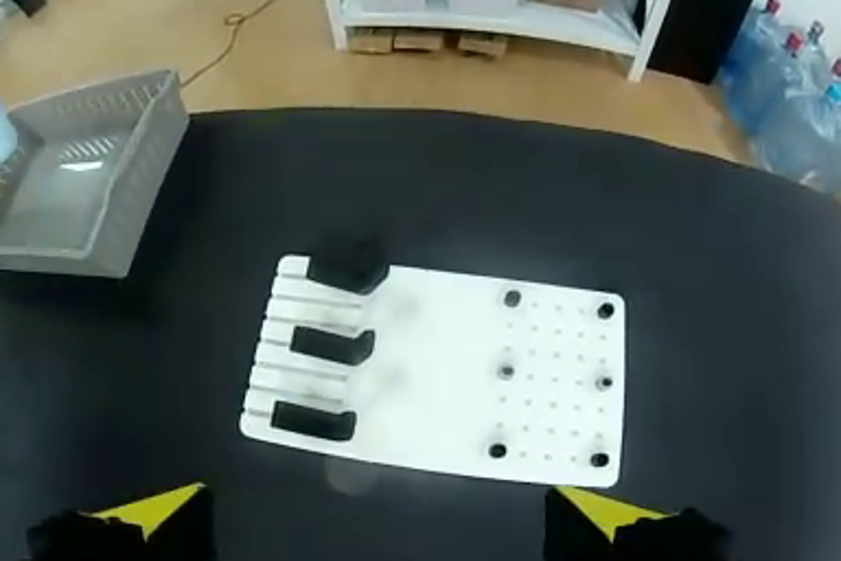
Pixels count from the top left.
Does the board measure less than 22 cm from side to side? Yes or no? yes
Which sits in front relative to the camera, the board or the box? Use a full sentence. Comparing how far the board and the box are from the camera, the nearer is the board.
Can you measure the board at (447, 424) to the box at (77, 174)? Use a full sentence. A straight line from the board to the box would be 54.6 cm long.
